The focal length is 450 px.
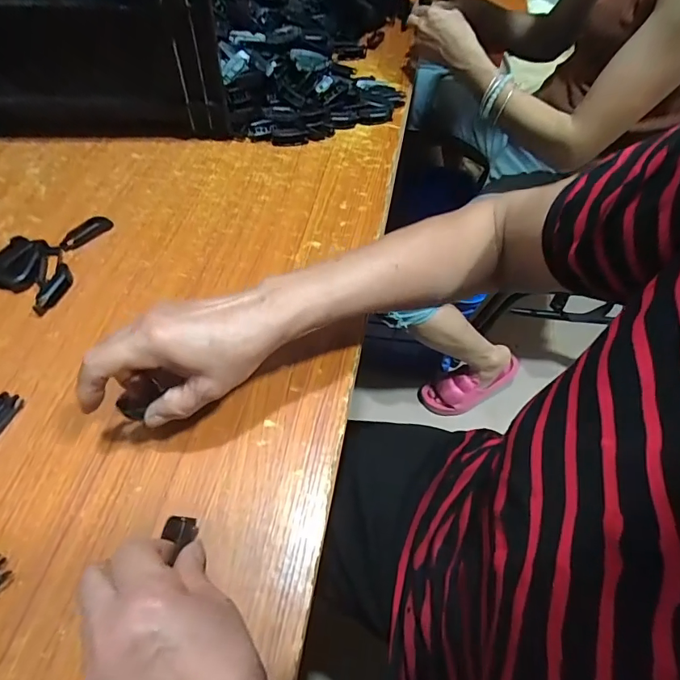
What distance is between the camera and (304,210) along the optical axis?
0.53 meters

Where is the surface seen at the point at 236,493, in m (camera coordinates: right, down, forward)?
(-0.080, 0.118, 0.352)

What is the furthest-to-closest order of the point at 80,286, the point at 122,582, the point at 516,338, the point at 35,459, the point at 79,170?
the point at 516,338 > the point at 79,170 > the point at 80,286 > the point at 35,459 > the point at 122,582

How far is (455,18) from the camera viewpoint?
0.62 m

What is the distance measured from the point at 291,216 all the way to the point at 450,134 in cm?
66.7

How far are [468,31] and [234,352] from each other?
0.61 metres

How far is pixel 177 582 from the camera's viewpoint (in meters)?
0.25

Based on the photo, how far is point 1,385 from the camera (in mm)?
389

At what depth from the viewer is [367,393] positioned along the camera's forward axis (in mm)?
1052

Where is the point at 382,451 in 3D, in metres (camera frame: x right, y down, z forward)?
(0.047, 0.122, 0.494)

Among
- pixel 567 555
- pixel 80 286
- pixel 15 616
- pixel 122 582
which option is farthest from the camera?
pixel 80 286

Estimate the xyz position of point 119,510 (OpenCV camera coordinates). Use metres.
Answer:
(-0.163, 0.126, 0.340)

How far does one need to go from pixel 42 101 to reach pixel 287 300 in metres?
0.46

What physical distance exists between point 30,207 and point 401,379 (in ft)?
2.59

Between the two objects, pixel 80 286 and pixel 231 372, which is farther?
pixel 80 286

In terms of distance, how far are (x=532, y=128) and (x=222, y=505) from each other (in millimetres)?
605

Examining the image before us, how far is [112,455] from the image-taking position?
1.189 ft

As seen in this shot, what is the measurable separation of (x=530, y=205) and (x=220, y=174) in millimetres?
375

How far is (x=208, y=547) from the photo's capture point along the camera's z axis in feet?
1.07

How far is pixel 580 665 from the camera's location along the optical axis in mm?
276

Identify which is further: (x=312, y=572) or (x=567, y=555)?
(x=312, y=572)

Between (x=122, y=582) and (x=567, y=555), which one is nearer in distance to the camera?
(x=567, y=555)

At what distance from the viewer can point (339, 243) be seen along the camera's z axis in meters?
0.50
